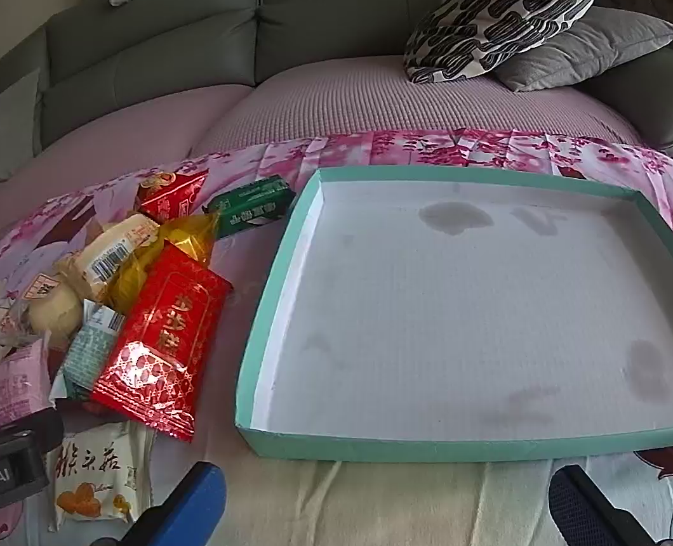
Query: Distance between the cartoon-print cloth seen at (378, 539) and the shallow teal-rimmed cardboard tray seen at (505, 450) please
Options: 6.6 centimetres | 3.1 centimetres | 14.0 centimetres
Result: 6.6 centimetres
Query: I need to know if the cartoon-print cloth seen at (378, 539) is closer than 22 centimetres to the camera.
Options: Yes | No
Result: Yes
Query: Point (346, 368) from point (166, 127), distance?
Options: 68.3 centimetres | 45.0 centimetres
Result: 68.3 centimetres
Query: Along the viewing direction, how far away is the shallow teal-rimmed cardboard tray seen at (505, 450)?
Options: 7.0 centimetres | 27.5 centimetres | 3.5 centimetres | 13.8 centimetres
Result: 13.8 centimetres
